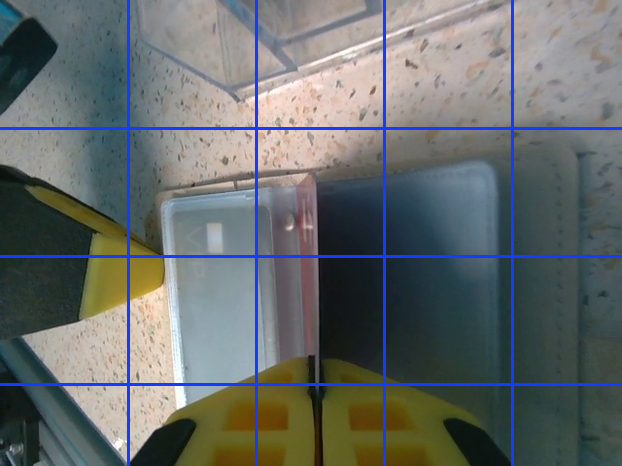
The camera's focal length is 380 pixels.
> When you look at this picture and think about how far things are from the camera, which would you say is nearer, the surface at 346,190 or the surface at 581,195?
the surface at 581,195
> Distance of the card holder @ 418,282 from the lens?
~0.097 m
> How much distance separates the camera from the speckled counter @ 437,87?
~0.095 m
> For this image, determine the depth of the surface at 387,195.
~0.101 m
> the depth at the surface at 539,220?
~0.083 m
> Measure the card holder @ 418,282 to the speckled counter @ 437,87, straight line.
~0.049 m
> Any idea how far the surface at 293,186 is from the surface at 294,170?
~0.006 m
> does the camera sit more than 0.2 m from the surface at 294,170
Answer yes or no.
no
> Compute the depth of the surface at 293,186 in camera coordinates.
~0.124 m
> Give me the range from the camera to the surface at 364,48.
~0.107 m
